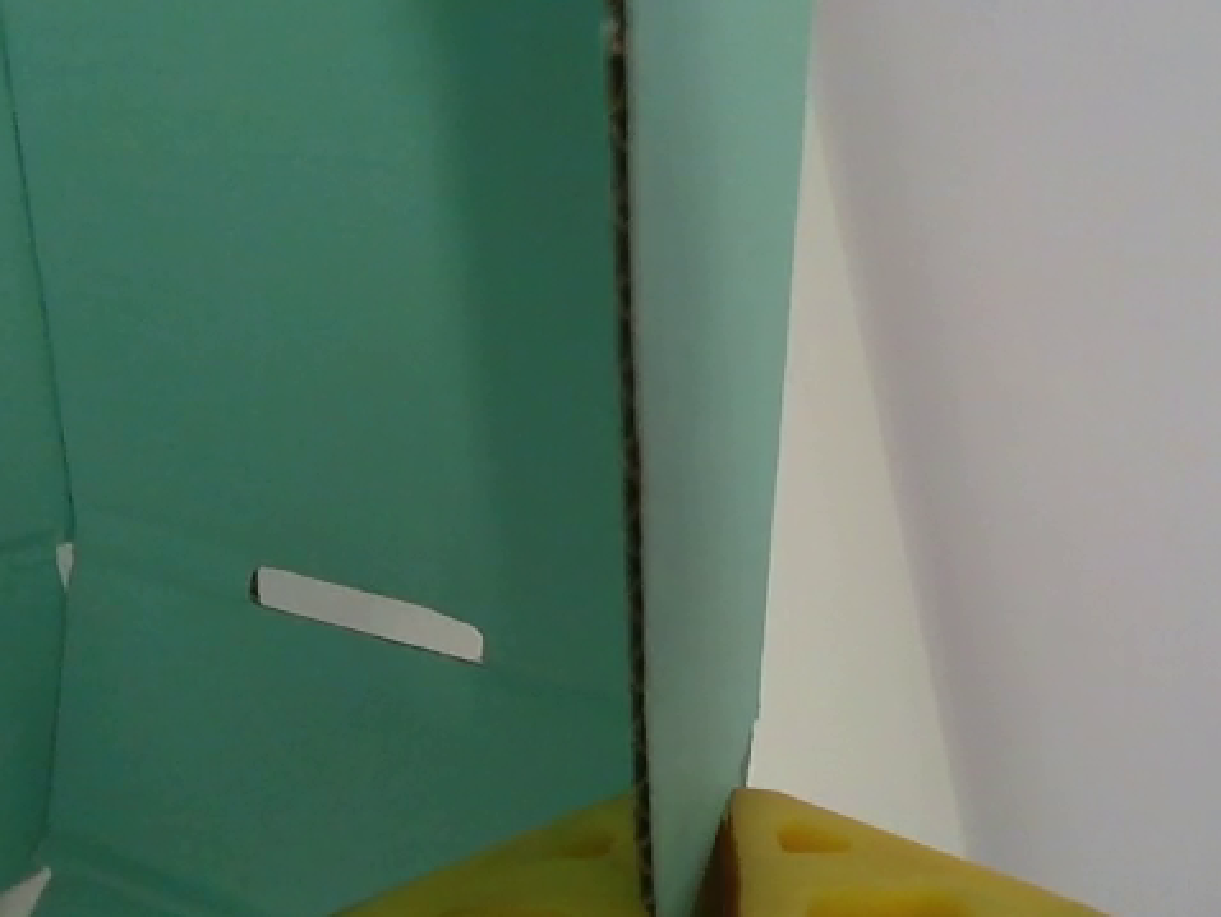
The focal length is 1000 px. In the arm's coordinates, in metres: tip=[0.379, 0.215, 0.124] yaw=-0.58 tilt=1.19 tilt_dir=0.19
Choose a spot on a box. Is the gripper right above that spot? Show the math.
Box: pixel (246, 264)
Going straight down, the gripper lands at: (13, 794)
Error right in the image ≈ -0.004 m
Error up in the image ≈ 0.074 m
Image right, in the arm's axes = (cos(yaw), sin(yaw)) = (cos(-0.58), sin(-0.58)) = (0.836, -0.548)
Image up, in the arm's axes = (-sin(yaw), cos(yaw)) = (0.548, 0.836)
Move = error right × image right + error up × image up = -0.004 × (0.836, -0.548) + 0.074 × (0.548, 0.836) = (0.037, 0.064) m
Target = tip + move = (0.379, 0.215) + (0.037, 0.064) = (0.416, 0.279) m
Distance to move = √(0.037² + 0.064²) = 0.074 m
Lined up (within 0.02 m)? 0.074 ≥ 0.02, so no
